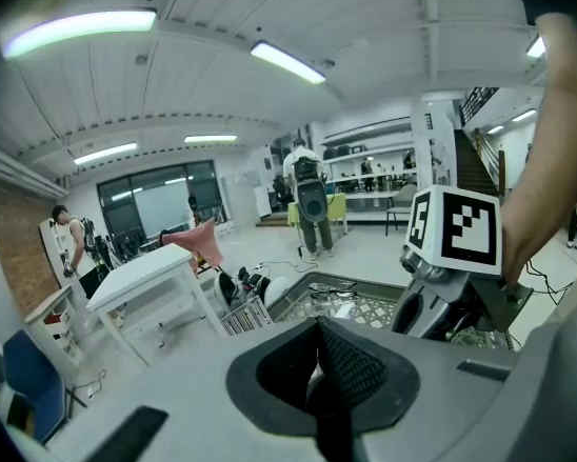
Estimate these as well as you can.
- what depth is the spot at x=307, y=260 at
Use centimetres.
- 210.8 cm
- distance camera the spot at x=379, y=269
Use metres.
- 1.475 m
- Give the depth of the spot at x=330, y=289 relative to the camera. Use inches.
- 18.4 in
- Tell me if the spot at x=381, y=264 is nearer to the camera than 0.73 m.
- No
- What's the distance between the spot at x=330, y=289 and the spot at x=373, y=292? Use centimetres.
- 13.4 cm
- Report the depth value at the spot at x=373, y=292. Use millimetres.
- 416 mm
